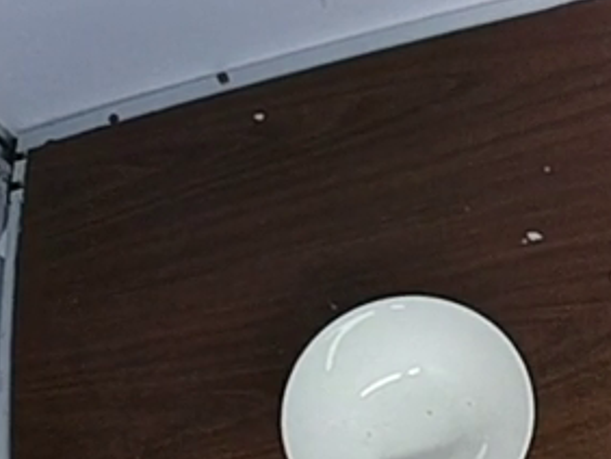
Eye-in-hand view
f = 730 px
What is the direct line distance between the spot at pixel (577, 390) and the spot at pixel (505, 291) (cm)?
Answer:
Approximately 7.3 cm.
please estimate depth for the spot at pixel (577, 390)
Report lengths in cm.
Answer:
Close to 37.6 cm.
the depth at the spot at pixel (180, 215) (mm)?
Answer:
About 503 mm.
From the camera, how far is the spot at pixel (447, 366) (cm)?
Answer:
Maybe 36.8 cm.
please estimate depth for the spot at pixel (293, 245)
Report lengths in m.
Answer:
That's 0.468 m.
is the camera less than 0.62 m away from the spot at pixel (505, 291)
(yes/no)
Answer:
Yes
